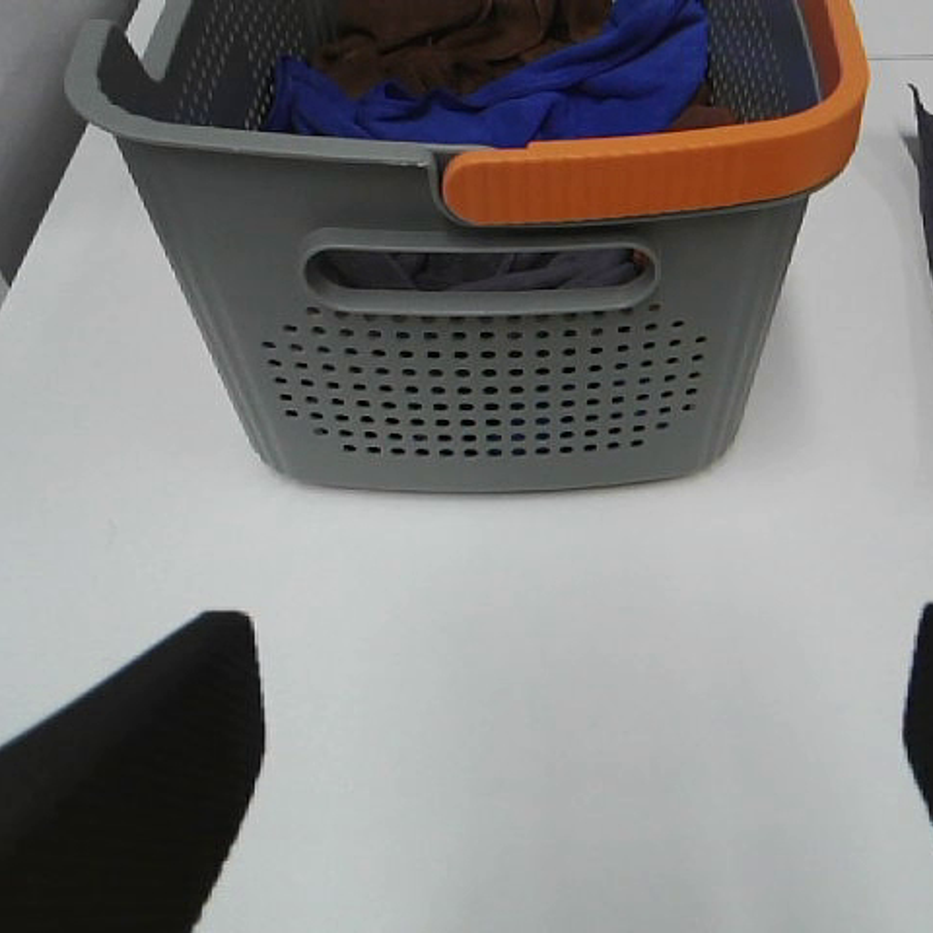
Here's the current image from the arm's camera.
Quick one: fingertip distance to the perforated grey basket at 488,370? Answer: 0.256 metres
